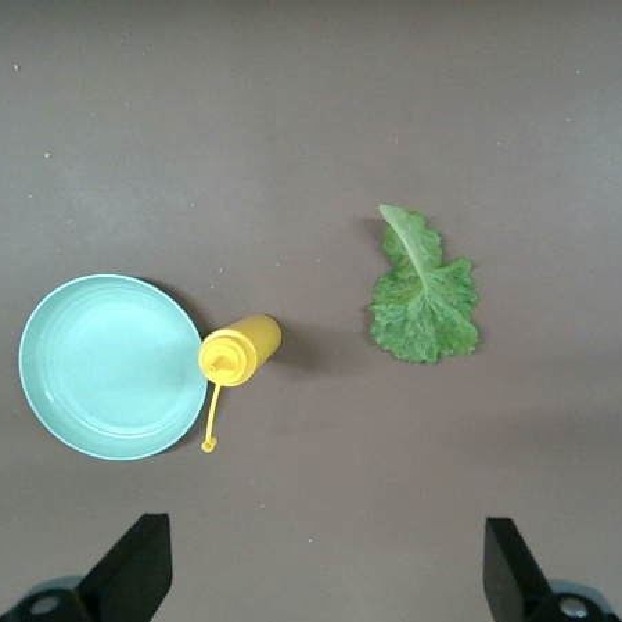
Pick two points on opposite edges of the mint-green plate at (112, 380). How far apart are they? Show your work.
True span ≈ 19.7 cm
Opposite edges: (112, 274), (112, 459)
Span in the image = 459 − 274 = 185 px
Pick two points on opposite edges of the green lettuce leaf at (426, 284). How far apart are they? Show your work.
True span ≈ 14.0 cm
Opposite edges: (420, 362), (431, 227)
Span in the image = √((431 − 420)² + (362 − 227)²) = 135 px
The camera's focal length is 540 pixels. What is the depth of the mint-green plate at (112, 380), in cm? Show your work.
Depth = focal length × true span / span in the image = 540 × 19.7 / 185 = 57.5 cm
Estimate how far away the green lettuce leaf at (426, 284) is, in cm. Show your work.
Depth = focal length × true span / span in the image = 540 × 14.0 / 135 = 56.0 cm
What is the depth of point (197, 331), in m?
0.55
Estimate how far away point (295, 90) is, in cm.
53.4
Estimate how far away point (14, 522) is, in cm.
60.9
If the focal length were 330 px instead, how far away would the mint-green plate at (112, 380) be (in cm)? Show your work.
Depth = focal length × true span / span in the image = 330 × 19.7 / 185 = 35.1 cm
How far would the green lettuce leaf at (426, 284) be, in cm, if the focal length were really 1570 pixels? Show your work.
Depth = focal length × true span / span in the image = 1570 × 14.0 / 135 = 162.8 cm
